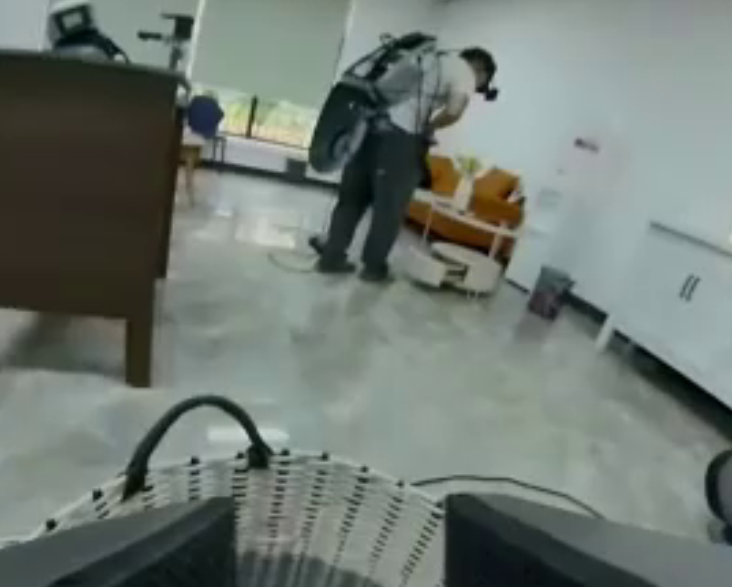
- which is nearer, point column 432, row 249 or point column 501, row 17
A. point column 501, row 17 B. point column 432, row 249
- B
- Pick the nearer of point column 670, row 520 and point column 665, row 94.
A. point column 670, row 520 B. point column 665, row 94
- A
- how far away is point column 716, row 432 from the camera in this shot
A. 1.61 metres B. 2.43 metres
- A
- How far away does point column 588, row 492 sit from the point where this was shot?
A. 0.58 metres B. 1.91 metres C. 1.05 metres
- C
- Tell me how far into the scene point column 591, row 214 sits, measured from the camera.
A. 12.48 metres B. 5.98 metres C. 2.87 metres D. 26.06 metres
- C
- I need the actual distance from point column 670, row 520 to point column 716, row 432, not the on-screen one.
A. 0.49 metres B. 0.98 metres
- B
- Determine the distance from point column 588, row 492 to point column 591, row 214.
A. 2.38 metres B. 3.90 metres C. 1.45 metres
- A
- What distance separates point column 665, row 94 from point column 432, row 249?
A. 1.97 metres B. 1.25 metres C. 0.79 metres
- A
